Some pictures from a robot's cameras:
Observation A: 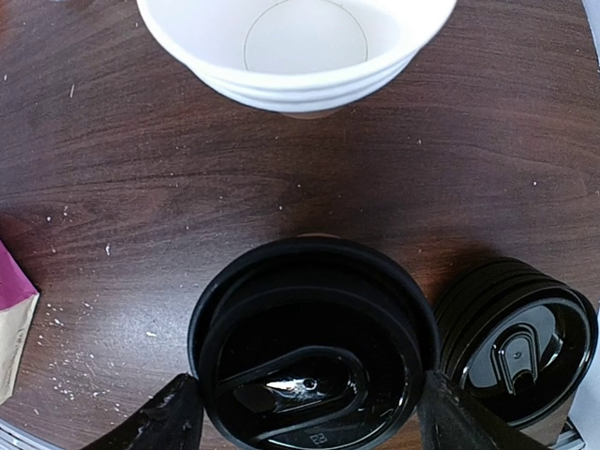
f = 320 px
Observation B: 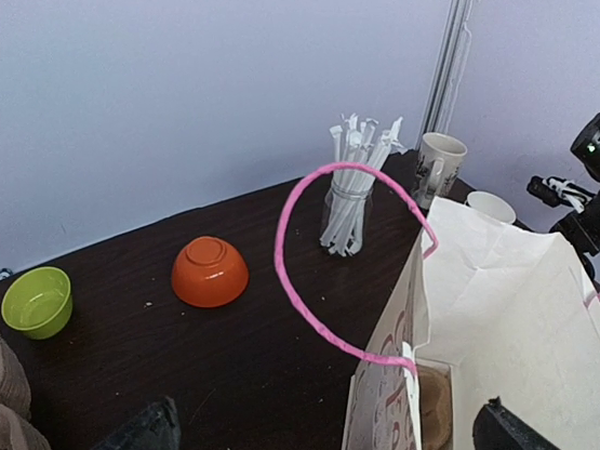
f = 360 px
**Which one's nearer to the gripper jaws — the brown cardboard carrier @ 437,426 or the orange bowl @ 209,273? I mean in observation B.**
The brown cardboard carrier.

